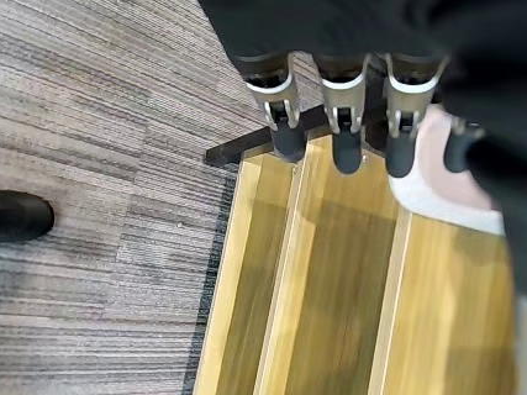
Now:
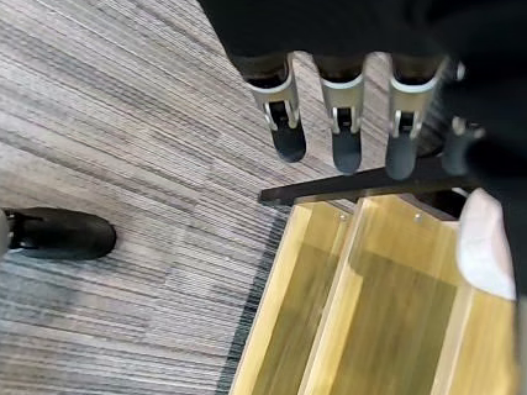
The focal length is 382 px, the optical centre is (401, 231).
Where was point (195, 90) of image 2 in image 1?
[115, 46]
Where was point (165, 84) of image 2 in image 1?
[80, 42]
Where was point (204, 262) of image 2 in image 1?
[155, 231]
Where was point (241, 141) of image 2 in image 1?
[175, 99]
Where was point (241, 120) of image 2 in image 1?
[172, 76]
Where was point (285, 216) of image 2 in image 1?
[235, 175]
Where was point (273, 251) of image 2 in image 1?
[227, 212]
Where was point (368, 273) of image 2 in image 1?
[320, 220]
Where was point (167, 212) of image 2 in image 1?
[105, 183]
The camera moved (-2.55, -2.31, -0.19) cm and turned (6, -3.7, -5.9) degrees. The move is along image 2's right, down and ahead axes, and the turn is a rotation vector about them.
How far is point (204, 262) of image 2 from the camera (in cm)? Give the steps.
In image 1: (155, 231)
Lens distortion: small
Corrected for the turn = (155, 231) rotated by (-6, 3.7, 5.9) degrees = (187, 247)
Parallax in x = 187 - 204 = -17 px
Pixels from centre = 187 - 401 = -214 px
Depth = (focal length × move right - pixels from centre × move ahead) / parallax = (382 × (-2.55) - (-214) × (-0.19)) / (-17) = (-974.1 - 40.66) / (-17) = -1014.76 / (-17) = 59.7 cm
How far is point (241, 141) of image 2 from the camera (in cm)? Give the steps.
In image 1: (175, 99)
Lens distortion: small
Corrected for the turn = (175, 99) rotated by (-6, 3.7, 5.9) degrees = (225, 126)
Parallax in x = 225 - 241 = -16 px
Pixels from centre = 225 - 401 = -176 px
Depth = (focal length × move right - pixels from centre × move ahead) / parallax = (382 × (-2.55) - (-176) × (-0.19)) / (-16) = (-974.1 - 33.44) / (-16) = -1007.54 / (-16) = 63.0 cm
